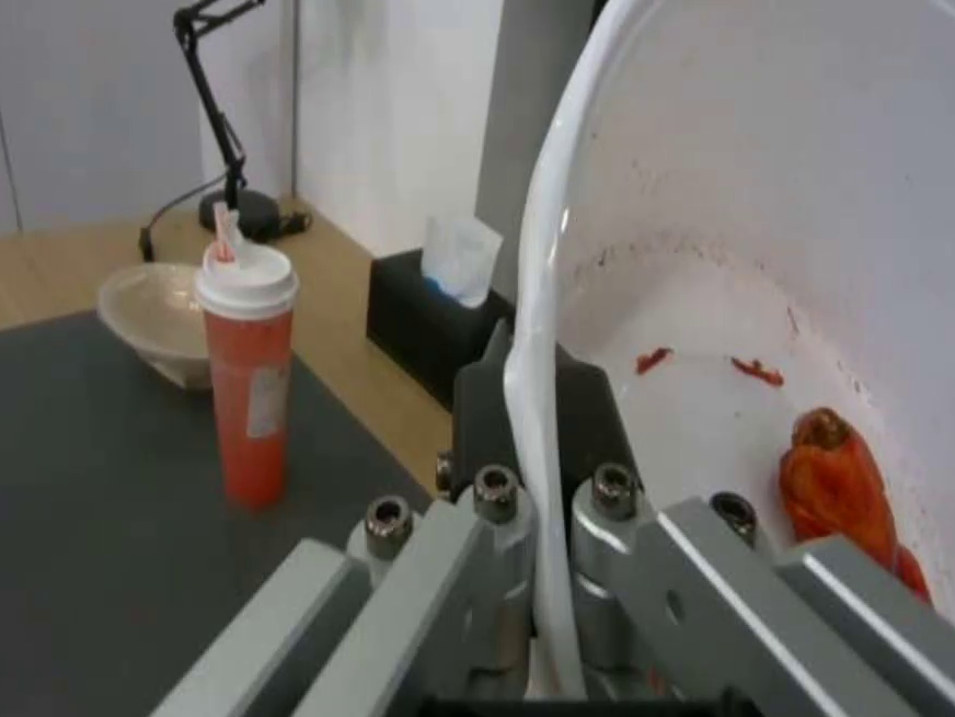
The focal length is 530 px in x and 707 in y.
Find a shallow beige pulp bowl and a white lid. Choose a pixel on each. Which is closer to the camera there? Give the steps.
Shallow beige pulp bowl: at (149, 307), depth ≈ 68.4 cm
White lid: at (254, 285), depth ≈ 45.9 cm
Depths: 45.9 < 68.4
Closer to the camera: white lid
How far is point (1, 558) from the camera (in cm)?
45.4
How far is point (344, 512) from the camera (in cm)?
56.5
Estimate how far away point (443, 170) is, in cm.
88.5
